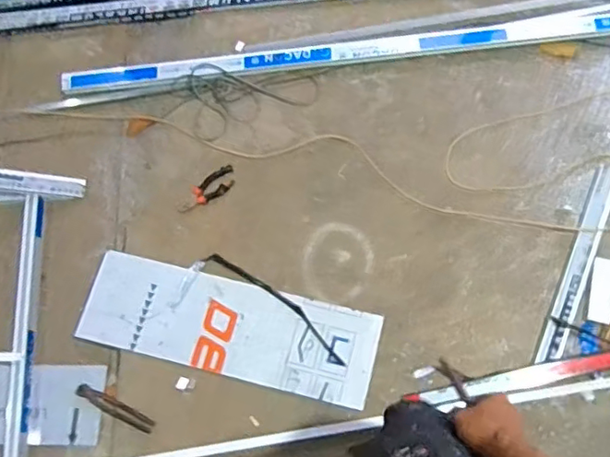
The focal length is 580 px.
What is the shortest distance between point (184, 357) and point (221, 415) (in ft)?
0.542

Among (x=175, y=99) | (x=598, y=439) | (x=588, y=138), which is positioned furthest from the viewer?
(x=175, y=99)

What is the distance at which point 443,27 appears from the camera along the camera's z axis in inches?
65.47

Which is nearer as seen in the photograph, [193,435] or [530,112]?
[193,435]

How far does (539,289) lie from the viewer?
4.565ft

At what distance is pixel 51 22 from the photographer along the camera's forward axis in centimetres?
179.1

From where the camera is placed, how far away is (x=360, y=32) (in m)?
1.707

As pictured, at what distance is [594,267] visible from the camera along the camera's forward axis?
1.377m

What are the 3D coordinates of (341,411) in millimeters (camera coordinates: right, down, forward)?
(87, 431, 1340)

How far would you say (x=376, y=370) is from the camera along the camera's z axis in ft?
4.481

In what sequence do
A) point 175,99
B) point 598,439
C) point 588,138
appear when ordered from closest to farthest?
point 598,439 < point 588,138 < point 175,99

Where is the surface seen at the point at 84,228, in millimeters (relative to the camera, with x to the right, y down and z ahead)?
(-591, 0, 1583)

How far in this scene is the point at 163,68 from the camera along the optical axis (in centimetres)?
169.3

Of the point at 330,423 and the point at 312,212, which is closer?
the point at 330,423

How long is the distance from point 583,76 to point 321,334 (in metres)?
1.026

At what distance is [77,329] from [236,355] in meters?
0.393

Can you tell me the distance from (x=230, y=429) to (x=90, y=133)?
0.933 metres

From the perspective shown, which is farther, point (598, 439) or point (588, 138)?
point (588, 138)

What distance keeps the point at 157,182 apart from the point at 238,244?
0.992ft

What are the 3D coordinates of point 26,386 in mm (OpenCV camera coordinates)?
(-665, 379, 1407)

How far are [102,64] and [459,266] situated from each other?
1.199m

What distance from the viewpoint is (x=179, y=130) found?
1.667m

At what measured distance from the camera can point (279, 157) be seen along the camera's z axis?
5.197 ft
